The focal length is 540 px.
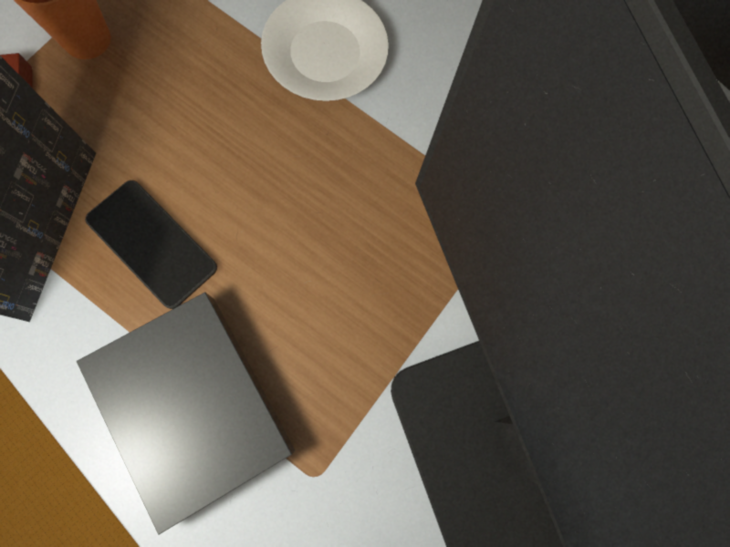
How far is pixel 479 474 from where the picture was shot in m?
0.540

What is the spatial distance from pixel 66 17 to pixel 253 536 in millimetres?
560

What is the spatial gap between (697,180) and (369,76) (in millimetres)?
505

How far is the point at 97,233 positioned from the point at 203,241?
0.367ft

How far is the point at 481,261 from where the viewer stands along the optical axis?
0.400 meters

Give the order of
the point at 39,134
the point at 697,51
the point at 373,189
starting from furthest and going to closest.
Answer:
the point at 373,189 > the point at 39,134 > the point at 697,51

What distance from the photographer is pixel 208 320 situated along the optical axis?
527mm

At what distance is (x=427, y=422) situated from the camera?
1.799ft

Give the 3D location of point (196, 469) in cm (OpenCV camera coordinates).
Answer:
(-15.5, 18.1, 49.6)

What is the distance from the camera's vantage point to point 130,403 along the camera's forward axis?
19.91 inches

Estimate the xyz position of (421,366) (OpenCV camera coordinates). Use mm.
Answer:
(59, 98, 561)

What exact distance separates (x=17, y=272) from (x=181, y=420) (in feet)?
0.707

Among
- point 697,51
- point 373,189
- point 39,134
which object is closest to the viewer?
point 697,51

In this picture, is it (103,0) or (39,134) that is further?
(103,0)

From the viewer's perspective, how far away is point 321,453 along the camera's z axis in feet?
1.789

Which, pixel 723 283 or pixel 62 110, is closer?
pixel 723 283

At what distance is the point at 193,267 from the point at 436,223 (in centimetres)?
26.7

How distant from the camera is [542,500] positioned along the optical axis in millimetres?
537

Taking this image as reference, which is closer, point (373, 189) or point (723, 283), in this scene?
point (723, 283)

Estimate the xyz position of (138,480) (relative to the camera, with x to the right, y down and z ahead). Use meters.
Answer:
(-0.207, 0.190, 0.491)

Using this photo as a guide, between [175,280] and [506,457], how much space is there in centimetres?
38.9

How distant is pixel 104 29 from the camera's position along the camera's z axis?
2.021ft

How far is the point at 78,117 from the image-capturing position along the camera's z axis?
0.614m
